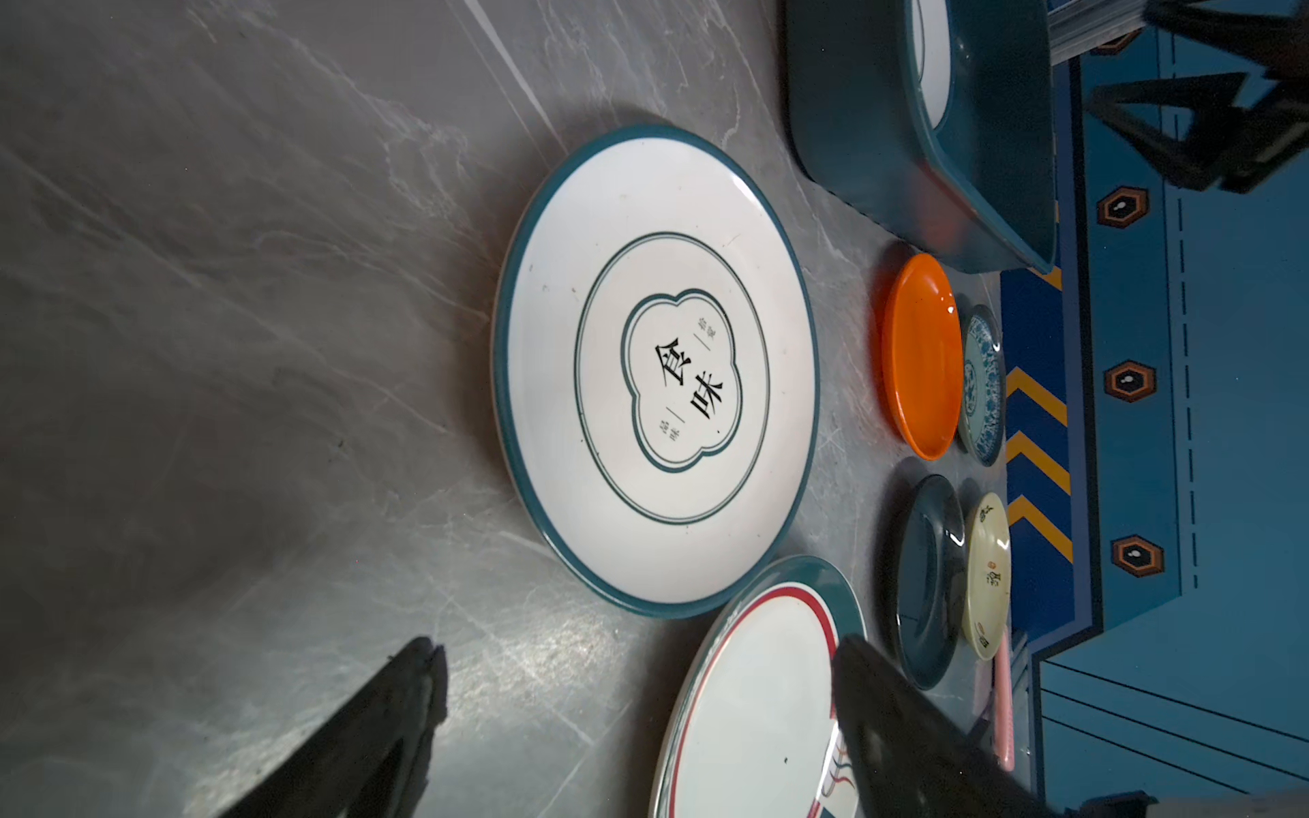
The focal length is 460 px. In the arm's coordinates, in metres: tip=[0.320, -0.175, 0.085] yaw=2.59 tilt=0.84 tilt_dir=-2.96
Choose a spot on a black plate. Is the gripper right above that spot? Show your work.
Black plate: pixel (929, 564)
Going straight down, the gripper lands at: (489, 579)
Gap right in the picture ~ 0.379 m
Gap up in the picture ~ -0.062 m (as if seen from straight overhead; perspective puts the point's pixel above the landing spot)
Picture right, in the arm's axes = (cos(yaw), sin(yaw)) = (cos(2.59), sin(2.59)) = (-0.852, 0.524)
Picture up, in the arm's axes = (-sin(yaw), cos(yaw)) = (-0.524, -0.852)
Move = gap right * picture right + gap up * picture up = 0.379 * (-0.852, 0.524) + (-0.062) * (-0.524, -0.852) = (-0.290, 0.251) m
Goal = tip + move = (0.320, -0.175) + (-0.290, 0.251) = (0.030, 0.076) m
Length of the move = sqrt((-0.290)**2 + 0.251**2) = 0.384 m
Lined up (within 0.02 m)? 0.384 >= 0.02, so no
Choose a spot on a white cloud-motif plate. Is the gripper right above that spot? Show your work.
White cloud-motif plate: pixel (656, 350)
Going straight down, the gripper lands at: (489, 579)
Gap right in the picture ~ 0.070 m
Gap up in the picture ~ 0.076 m
Picture right, in the arm's axes = (cos(yaw), sin(yaw)) = (cos(2.59), sin(2.59)) = (-0.852, 0.524)
Picture up, in the arm's axes = (-sin(yaw), cos(yaw)) = (-0.524, -0.852)
Move = gap right * picture right + gap up * picture up = 0.070 * (-0.852, 0.524) + 0.076 * (-0.524, -0.852) = (-0.099, -0.028) m
Goal = tip + move = (0.320, -0.175) + (-0.099, -0.028) = (0.221, -0.203) m
Length of the move = sqrt((-0.099)**2 + (-0.028)**2) = 0.103 m
Lined up (within 0.02 m)? 0.103 >= 0.02, so no
